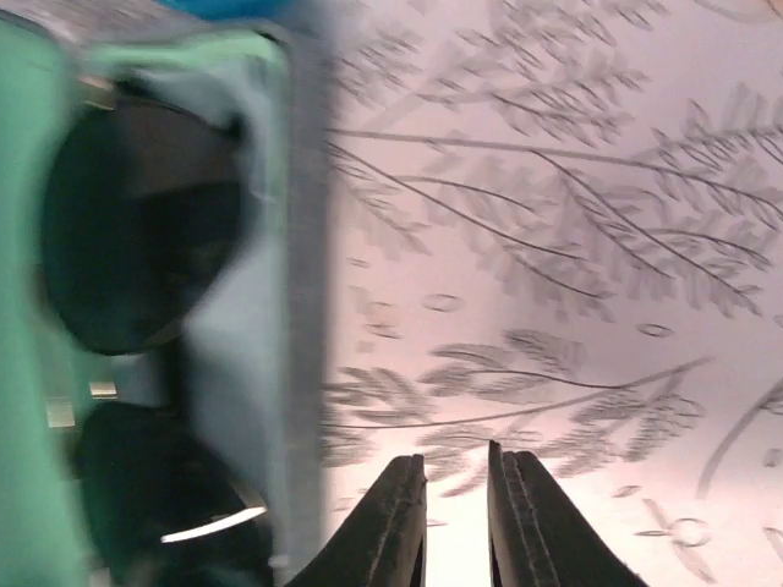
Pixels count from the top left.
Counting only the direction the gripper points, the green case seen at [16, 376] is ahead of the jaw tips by 3.8 cm.
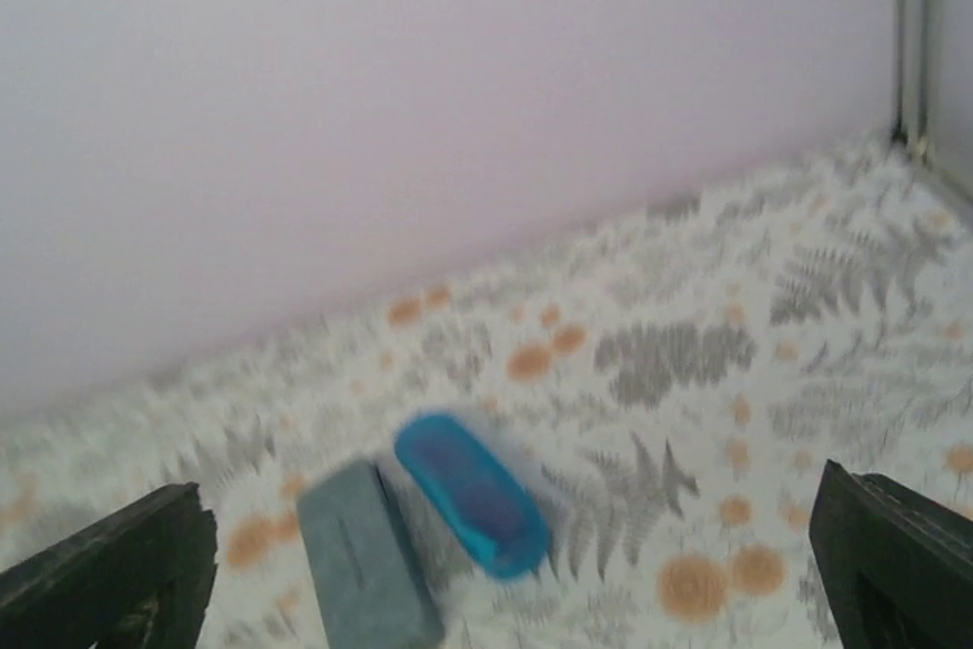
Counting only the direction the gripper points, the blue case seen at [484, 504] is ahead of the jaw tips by 27.2 cm.
